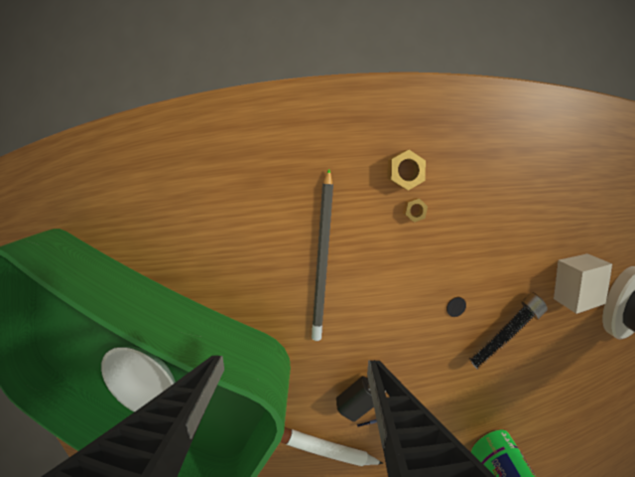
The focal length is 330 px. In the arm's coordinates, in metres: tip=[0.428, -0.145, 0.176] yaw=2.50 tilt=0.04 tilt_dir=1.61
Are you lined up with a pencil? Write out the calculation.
Pencil: pixel (322, 256)
Spot straight below the gripper: (304, 260)
Gap right in the picture ≈ 0.015 m
Gap up in the picture ≈ 0.005 m
Picture right, in the arm's axes = (cos(yaw), sin(yaw)) = (cos(2.50), sin(2.50)) = (-0.801, 0.598)
Picture up, in the arm's axes = (-sin(yaw), cos(yaw)) = (-0.598, -0.801)
Move = gap right × picture right + gap up × picture up = 0.015 × (-0.801, 0.598) + 0.005 × (-0.598, -0.801) = (-0.015, 0.005) m
New position = tip + move = (0.428, -0.145) + (-0.015, 0.005) = (0.413, -0.140) m
Length of the move = √((-0.015)² + 0.005²) = 0.016 m
Lined up (within 0.02 m)? 0.016 < 0.02, so yes
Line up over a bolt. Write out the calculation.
Bolt: pixel (367, 422)
Spot straight below the gripper: (304, 260)
Gap right in the picture ≈ 0.062 m
Gap up in the picture ≈ -0.170 m
Picture right, in the arm's axes = (cos(yaw), sin(yaw)) = (cos(2.50), sin(2.50)) = (-0.801, 0.598)
Picture up, in the arm's axes = (-sin(yaw), cos(yaw)) = (-0.598, -0.801)
Move = gap right × picture right + gap up × picture up = 0.062 × (-0.801, 0.598) + (-0.170) × (-0.598, -0.801) = (0.052, 0.173) m
New position = tip + move = (0.428, -0.145) + (0.052, 0.173) = (0.480, 0.028) m
Length of the move = √(0.052² + 0.173²) = 0.181 m
Lined up already (within 0.02 m)? 0.181 ≥ 0.02, so no
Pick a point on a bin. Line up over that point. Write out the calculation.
Bin: pixel (151, 318)
Spot straight below the gripper: (304, 260)
Gap right in the picture ≈ -0.109 m
Gap up in the picture ≈ -0.031 m
Picture right, in the arm's axes = (cos(yaw), sin(yaw)) = (cos(2.50), sin(2.50)) = (-0.801, 0.598)
Picture up, in the arm's axes = (-sin(yaw), cos(yaw)) = (-0.598, -0.801)
Move = gap right × picture right + gap up × picture up = -0.109 × (-0.801, 0.598) + (-0.031) × (-0.598, -0.801) = (0.106, -0.040) m
New position = tip + move = (0.428, -0.145) + (0.106, -0.040) = (0.534, -0.185) m
Length of the move = √(0.106² + (-0.040)²) = 0.113 m
Lined up already (within 0.02 m)? 0.113 ≥ 0.02, so no
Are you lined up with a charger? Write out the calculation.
Charger: pixel (355, 399)
Spot straight below the gripper: (304, 260)
Gap right in the picture ≈ 0.045 m
Gap up in the picture ≈ -0.120 m
Picture right, in the arm's axes = (cos(yaw), sin(yaw)) = (cos(2.50), sin(2.50)) = (-0.801, 0.598)
Picture up, in the arm's axes = (-sin(yaw), cos(yaw)) = (-0.598, -0.801)
Move = gap right × picture right + gap up × picture up = 0.045 × (-0.801, 0.598) + (-0.120) × (-0.598, -0.801) = (0.036, 0.123) m
New position = tip + move = (0.428, -0.145) + (0.036, 0.123) = (0.464, -0.022) m
Length of the move = √(0.036² + 0.123²) = 0.128 m
Lined up (within 0.02 m)? 0.128 ≥ 0.02, so no
